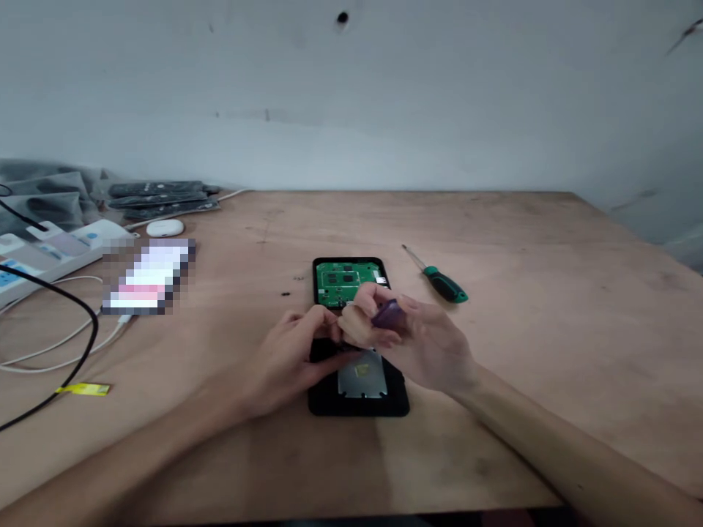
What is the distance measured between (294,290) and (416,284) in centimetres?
18.9

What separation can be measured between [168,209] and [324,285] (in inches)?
13.60

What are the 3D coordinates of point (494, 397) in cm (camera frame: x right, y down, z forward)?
(11.5, 14.5, 21.0)

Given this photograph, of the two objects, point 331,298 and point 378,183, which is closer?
point 331,298

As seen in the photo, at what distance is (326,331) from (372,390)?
99mm

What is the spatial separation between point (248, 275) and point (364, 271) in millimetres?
182

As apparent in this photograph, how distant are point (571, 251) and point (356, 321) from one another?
19.37 inches

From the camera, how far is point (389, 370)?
0.891ft

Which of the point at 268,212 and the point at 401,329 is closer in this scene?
the point at 401,329

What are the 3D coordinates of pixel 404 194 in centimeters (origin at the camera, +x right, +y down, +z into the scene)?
(11.6, -20.8, 56.0)

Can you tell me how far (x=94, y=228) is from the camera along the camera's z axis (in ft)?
1.058

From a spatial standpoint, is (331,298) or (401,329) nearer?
(401,329)

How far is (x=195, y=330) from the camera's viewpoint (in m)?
0.267

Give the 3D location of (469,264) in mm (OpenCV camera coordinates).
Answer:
(193, 4, 428)

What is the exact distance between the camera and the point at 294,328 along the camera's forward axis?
0.216 metres

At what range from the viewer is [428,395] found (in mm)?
272

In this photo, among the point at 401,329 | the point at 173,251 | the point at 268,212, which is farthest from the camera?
the point at 268,212

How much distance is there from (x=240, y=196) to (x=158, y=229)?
7.55 inches

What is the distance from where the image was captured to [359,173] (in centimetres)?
49.3

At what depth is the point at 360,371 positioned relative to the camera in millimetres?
262

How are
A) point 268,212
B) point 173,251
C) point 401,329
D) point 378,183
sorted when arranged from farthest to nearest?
point 378,183 → point 268,212 → point 173,251 → point 401,329

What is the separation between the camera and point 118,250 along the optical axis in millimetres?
313

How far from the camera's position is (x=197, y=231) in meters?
0.384
